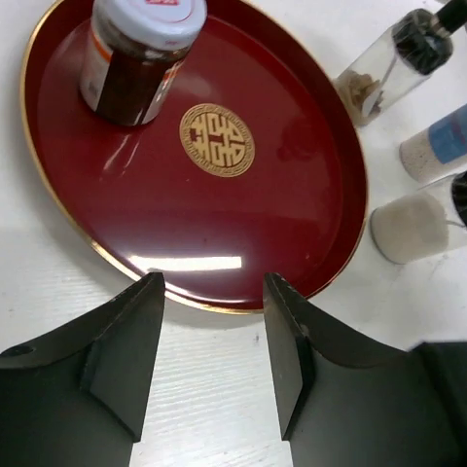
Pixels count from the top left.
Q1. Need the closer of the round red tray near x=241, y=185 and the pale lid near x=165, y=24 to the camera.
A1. It looks like the pale lid is nearer.

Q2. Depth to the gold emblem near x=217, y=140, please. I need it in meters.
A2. Somewhere near 0.323 m.

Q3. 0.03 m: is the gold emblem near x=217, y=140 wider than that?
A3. Yes.

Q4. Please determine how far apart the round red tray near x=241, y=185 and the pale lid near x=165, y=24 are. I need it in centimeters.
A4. Best guess: 14.3 cm.

